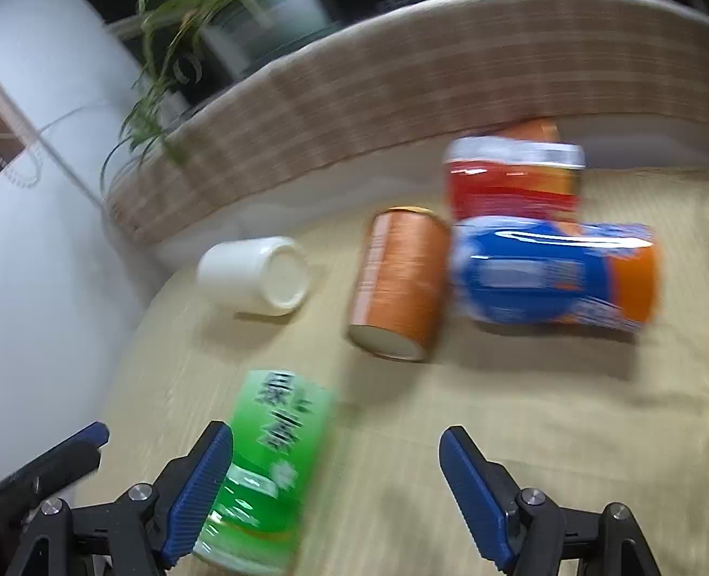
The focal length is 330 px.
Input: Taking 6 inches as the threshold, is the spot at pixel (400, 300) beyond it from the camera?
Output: yes
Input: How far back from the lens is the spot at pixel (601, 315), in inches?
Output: The camera is 5.8 inches from the spot at pixel (601, 315).
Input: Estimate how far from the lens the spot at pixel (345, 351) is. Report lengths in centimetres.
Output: It's 25.3 centimetres away.
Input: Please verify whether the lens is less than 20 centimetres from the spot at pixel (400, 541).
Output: yes
